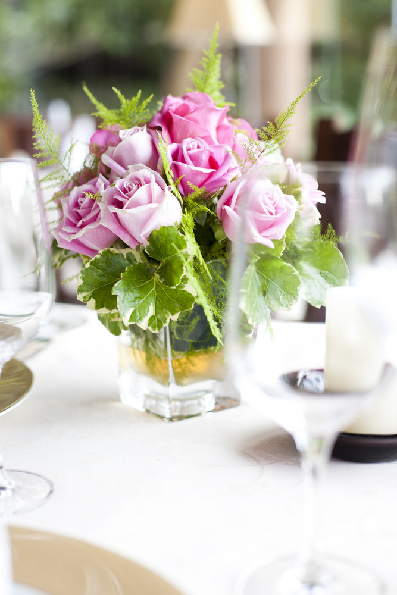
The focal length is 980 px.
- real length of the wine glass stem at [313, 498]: 3.4 inches.
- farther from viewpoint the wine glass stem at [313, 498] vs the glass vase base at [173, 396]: The glass vase base.
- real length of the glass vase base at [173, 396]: 4.0 inches.
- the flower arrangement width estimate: 10.1 inches.
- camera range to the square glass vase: 32.6 inches.
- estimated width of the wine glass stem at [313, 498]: 0.5 inches.
